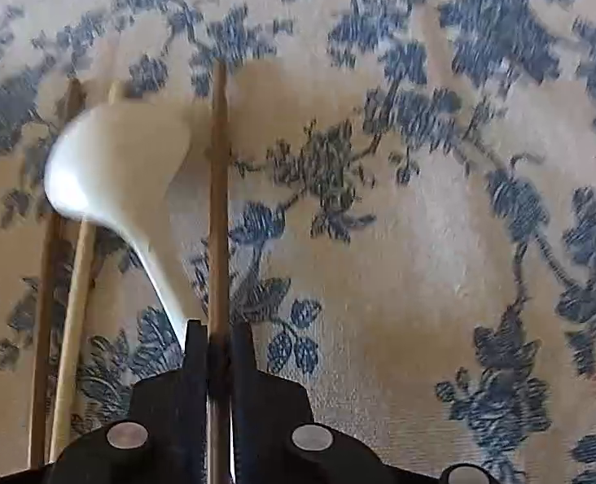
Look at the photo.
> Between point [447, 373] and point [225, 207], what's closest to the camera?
point [447, 373]
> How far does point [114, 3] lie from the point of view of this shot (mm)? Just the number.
234
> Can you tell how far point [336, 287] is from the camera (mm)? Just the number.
143
